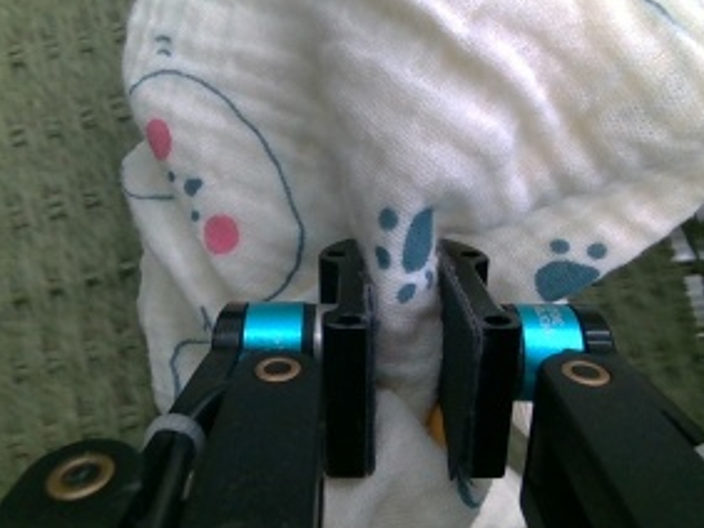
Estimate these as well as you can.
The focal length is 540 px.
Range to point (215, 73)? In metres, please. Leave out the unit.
0.106
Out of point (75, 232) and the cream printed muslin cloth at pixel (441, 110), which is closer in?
cream printed muslin cloth at pixel (441, 110)
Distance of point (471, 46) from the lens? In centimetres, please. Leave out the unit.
9.2
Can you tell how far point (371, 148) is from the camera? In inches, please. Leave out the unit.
3.7
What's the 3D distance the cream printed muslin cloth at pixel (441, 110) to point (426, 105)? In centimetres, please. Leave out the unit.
0.3
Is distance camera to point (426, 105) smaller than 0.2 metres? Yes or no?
yes
